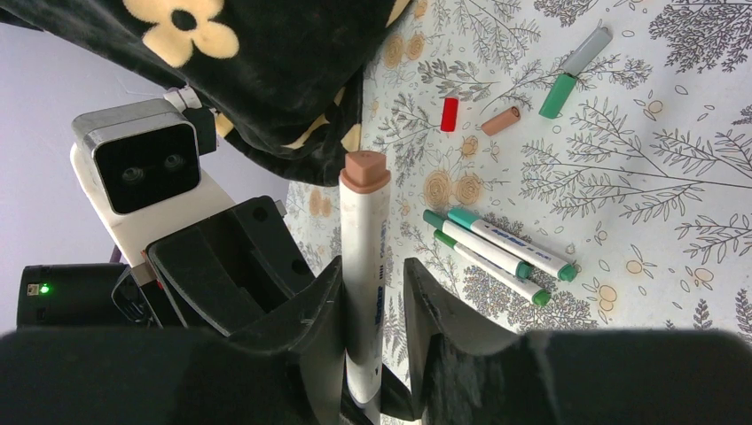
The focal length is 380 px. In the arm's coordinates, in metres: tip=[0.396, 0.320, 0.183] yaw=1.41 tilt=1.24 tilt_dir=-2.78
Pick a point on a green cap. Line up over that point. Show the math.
Green cap: at (541, 297)
Where the gripper would land: (604, 255)
Gap right in the picture ~ -0.042 m
Gap up in the picture ~ -0.030 m
Picture right, in the arm's axes = (cos(yaw), sin(yaw)) = (cos(1.41), sin(1.41)) = (0.160, 0.987)
Picture up, in the arm's axes = (-sin(yaw), cos(yaw)) = (-0.987, 0.160)
Move = gap right * picture right + gap up * picture up = -0.042 * (0.160, 0.987) + (-0.030) * (-0.987, 0.160) = (0.023, -0.046) m
New position = tip + move = (0.396, 0.320) + (0.023, -0.046) = (0.419, 0.274) m
Distance to move = sqrt(0.023**2 + (-0.046)**2) = 0.051 m
Lined up already (within 0.02 m)? 0.051 >= 0.02, so no
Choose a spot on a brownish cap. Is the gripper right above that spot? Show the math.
Brownish cap: at (364, 176)
Where the gripper would land: (604, 255)
Gap right in the picture ~ 0.047 m, after correcting for the viewing angle (in raw pixels, the point is left of the landing spot)
Gap up in the picture ~ 0.023 m
Picture right, in the arm's axes = (cos(yaw), sin(yaw)) = (cos(1.41), sin(1.41)) = (0.160, 0.987)
Picture up, in the arm's axes = (-sin(yaw), cos(yaw)) = (-0.987, 0.160)
Move = gap right * picture right + gap up * picture up = 0.047 * (0.160, 0.987) + 0.023 * (-0.987, 0.160) = (-0.015, 0.050) m
New position = tip + move = (0.396, 0.320) + (-0.015, 0.050) = (0.381, 0.370) m
Distance to move = sqrt((-0.015)**2 + 0.050**2) = 0.052 m
Lined up (within 0.02 m)? 0.052 >= 0.02, so no
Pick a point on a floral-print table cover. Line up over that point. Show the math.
Floral-print table cover: at (614, 181)
Where the gripper would land: (604, 255)
Gap right in the picture ~ 0.010 m
Gap up in the picture ~ 0.047 m
Picture right, in the arm's axes = (cos(yaw), sin(yaw)) = (cos(1.41), sin(1.41)) = (0.160, 0.987)
Picture up, in the arm's axes = (-sin(yaw), cos(yaw)) = (-0.987, 0.160)
Move = gap right * picture right + gap up * picture up = 0.010 * (0.160, 0.987) + 0.047 * (-0.987, 0.160) = (-0.045, 0.017) m
New position = tip + move = (0.396, 0.320) + (-0.045, 0.017) = (0.351, 0.337) m
Distance to move = sqrt((-0.045)**2 + 0.017**2) = 0.048 m
Lined up already (within 0.02 m)? 0.048 >= 0.02, so no
